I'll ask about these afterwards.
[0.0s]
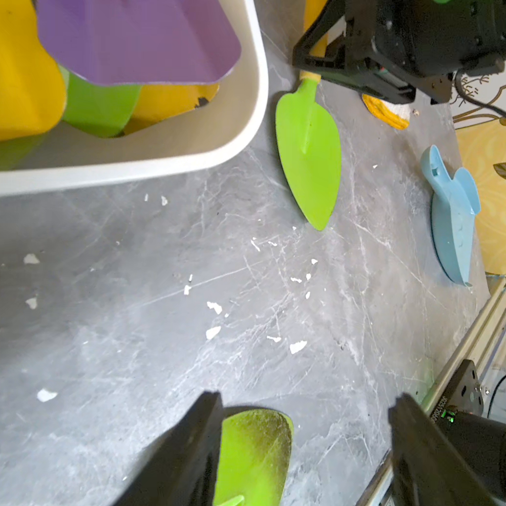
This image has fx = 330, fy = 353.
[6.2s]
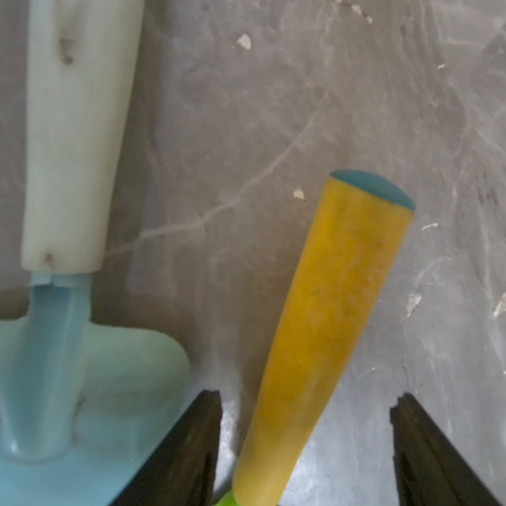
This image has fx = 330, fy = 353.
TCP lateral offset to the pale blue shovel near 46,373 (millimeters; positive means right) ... -66
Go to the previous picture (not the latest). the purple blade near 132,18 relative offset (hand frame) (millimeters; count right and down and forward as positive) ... [-71, -99, +101]
